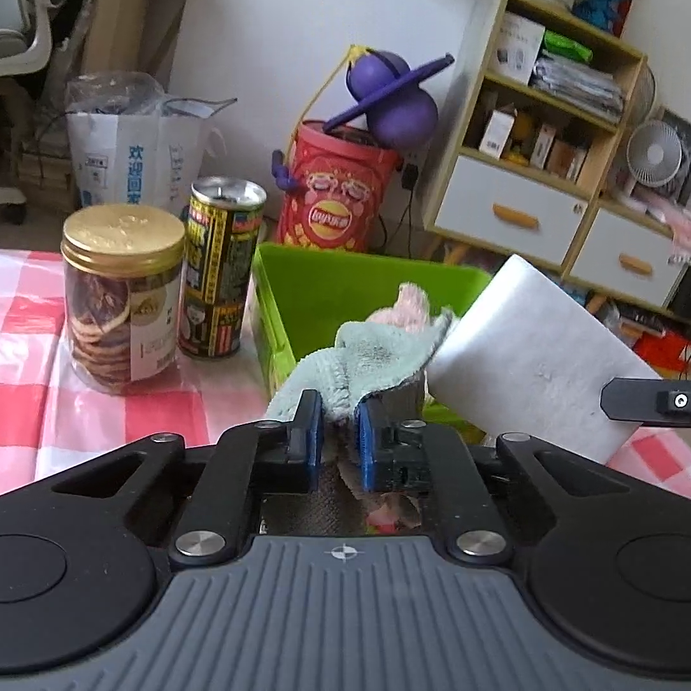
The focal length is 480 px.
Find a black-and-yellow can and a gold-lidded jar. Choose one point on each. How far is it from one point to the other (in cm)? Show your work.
Black-and-yellow can: pixel (225, 209), depth ~ 30.0 cm
Gold-lidded jar: pixel (123, 252), depth ~ 25.5 cm
Gap across the image ~ 6.0 cm
Depth gap = 30.0 - 25.5 = 4.5 cm
Distance = sqrt(gap across the image**2 + depth gap**2) = sqrt(6.0**2 + 4.5**2) = 7.5 cm
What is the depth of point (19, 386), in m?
0.27
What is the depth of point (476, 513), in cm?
6.7
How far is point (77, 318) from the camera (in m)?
0.27
